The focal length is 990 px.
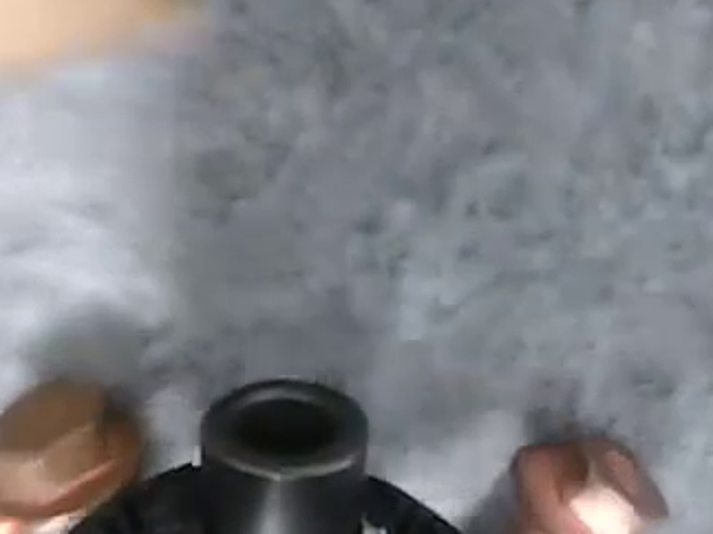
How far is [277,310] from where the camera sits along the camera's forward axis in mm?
119

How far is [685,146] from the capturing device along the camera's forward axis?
0.367 ft

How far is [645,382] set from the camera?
0.12 m

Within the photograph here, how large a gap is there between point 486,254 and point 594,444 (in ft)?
0.09

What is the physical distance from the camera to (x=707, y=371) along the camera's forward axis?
0.409 ft

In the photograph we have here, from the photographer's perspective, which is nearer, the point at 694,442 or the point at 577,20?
the point at 577,20

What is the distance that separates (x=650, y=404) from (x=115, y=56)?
7.7 cm

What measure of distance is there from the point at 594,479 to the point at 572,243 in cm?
2.8

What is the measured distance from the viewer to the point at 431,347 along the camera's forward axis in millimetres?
122

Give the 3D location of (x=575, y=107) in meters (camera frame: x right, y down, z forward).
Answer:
(0.024, -0.017, 0.110)

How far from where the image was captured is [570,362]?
0.12 meters

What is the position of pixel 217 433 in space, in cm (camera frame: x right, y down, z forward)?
(-1.5, 1.8, 10.6)

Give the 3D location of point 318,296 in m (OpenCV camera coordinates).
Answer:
(-0.004, 0.004, 0.119)

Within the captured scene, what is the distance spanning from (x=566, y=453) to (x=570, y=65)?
47 mm

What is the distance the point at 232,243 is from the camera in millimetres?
115

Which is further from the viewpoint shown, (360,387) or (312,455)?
(360,387)

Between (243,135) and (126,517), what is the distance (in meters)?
0.04

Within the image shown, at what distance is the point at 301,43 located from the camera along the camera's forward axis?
10.6 cm

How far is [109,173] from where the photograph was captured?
0.365 ft
